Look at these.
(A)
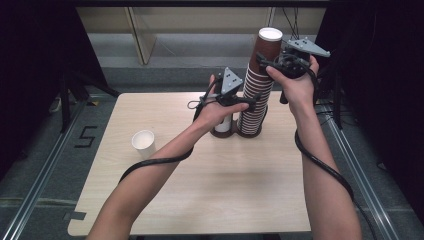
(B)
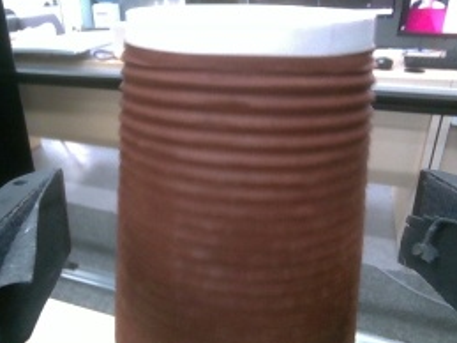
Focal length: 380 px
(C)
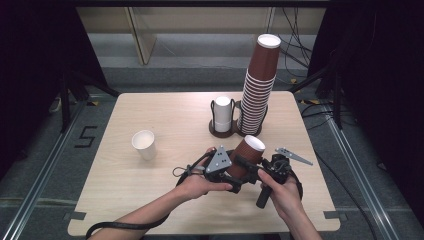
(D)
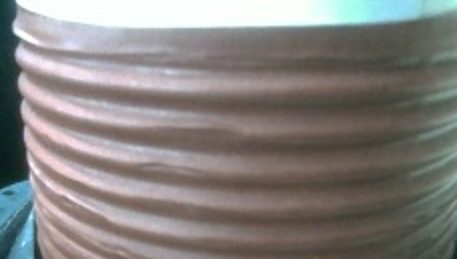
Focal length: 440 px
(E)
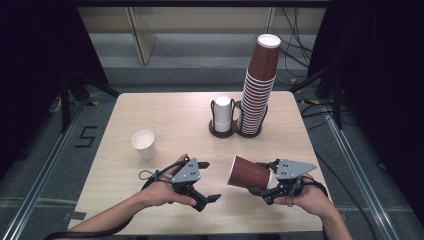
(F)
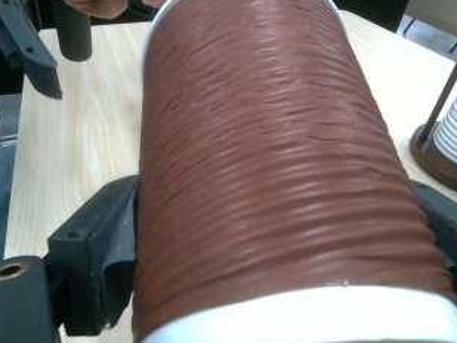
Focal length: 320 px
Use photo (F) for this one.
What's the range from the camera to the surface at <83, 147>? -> The camera is separated from the surface at <83, 147> by 0.294 m.
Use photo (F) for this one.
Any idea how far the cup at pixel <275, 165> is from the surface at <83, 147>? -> The surface at <83, 147> lies at a distance from the cup at pixel <275, 165> of about 0.276 m.
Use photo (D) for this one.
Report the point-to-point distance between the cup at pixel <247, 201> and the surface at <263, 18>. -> In the real scene, the cup at pixel <247, 201> and the surface at <263, 18> are separated by 0.021 m, point to point.
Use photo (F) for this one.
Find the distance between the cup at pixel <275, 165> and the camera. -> The distance from the camera to the cup at pixel <275, 165> is 0.057 m.
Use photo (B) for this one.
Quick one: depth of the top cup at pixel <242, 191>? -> From where the picture was taken, the top cup at pixel <242, 191> is about 0.086 m away.
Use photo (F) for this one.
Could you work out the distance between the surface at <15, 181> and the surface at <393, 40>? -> The segment joining the surface at <15, 181> and the surface at <393, 40> has a length of 0.593 m.
